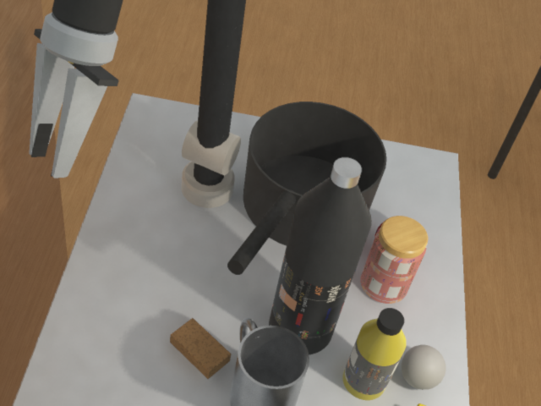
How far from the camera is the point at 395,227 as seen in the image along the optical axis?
40.99 inches

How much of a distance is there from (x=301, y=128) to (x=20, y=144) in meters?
0.448

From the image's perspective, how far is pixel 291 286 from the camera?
0.944 m

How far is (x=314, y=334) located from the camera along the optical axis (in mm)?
997

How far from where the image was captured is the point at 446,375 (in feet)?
3.419

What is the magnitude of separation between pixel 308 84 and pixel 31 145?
6.332ft

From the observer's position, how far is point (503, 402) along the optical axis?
73.85 inches

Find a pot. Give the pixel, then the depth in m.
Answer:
[300, 165], 1.259 m

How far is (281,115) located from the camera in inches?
46.95

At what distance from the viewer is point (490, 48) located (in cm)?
282.5

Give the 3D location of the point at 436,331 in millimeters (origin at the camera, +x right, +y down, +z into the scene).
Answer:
(229, 177, 1086)

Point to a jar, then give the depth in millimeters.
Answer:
(394,259), 1029 millimeters

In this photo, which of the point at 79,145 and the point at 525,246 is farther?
the point at 525,246

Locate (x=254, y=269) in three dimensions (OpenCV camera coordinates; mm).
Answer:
(-22, 94, 1116)

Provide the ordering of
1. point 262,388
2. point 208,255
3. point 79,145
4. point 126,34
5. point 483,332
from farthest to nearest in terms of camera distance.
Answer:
point 126,34
point 483,332
point 208,255
point 262,388
point 79,145

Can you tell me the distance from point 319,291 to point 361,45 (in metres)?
1.944

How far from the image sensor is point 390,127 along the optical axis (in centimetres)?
247.4

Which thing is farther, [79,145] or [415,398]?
[415,398]

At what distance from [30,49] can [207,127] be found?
0.344 meters
